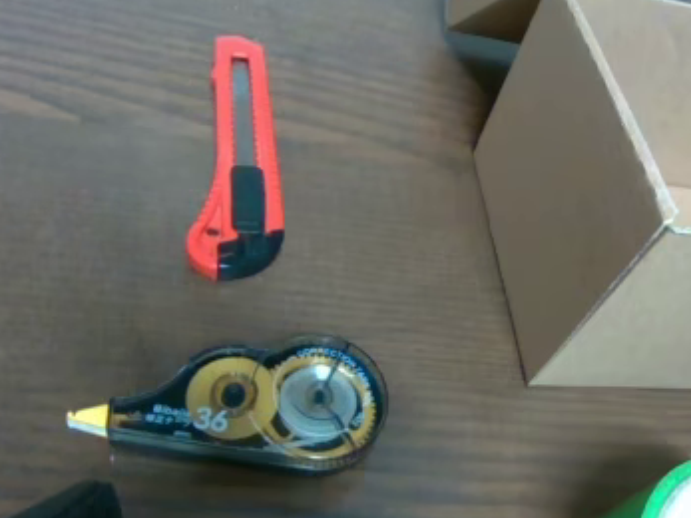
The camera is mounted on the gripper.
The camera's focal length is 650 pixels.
[INFO] farther from camera (the spot at pixel (170, 44) vs the spot at pixel (544, 281)): the spot at pixel (170, 44)
[INFO] the spot at pixel (688, 443) distance to camera: 271 mm
[INFO] the spot at pixel (634, 445) distance from viewpoint: 264 mm
[INFO] larger camera distance the spot at pixel (622, 134) or the spot at pixel (92, 44): the spot at pixel (92, 44)
[INFO] the spot at pixel (437, 309) depth (from camera): 297 mm
[INFO] line length the spot at pixel (437, 309) to the spot at pixel (92, 44): 248 mm
